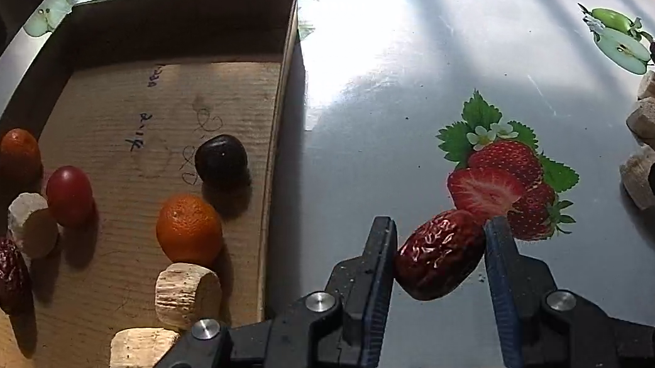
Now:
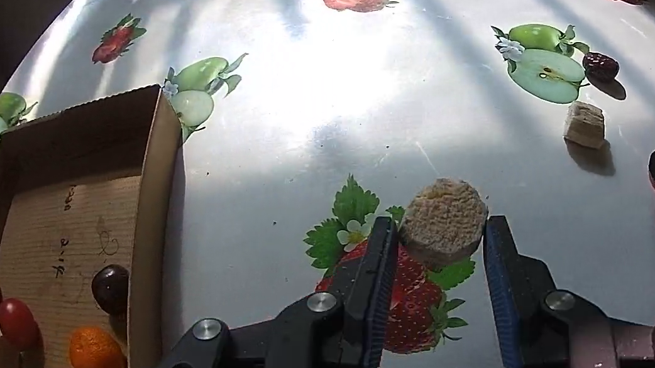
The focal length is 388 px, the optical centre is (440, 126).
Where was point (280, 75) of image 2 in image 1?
[400, 1]
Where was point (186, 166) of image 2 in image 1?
[305, 60]
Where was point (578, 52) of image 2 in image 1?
[645, 39]
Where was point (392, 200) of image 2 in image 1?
[512, 116]
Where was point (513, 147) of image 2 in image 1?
[604, 97]
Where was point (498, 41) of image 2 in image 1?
[584, 15]
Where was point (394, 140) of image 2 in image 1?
[510, 71]
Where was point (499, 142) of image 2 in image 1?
[593, 91]
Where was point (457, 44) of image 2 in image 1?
[553, 10]
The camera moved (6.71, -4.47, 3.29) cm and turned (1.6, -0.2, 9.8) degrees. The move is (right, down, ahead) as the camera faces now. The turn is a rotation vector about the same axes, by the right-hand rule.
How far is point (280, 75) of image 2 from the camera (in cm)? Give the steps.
In image 1: (400, 1)
Lens distortion: too large to triangulate
Depth by eye ≈ 25.3 cm
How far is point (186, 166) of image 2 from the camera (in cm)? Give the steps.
In image 1: (305, 60)
Lens distortion: too large to triangulate
Depth by eye ≈ 20.0 cm
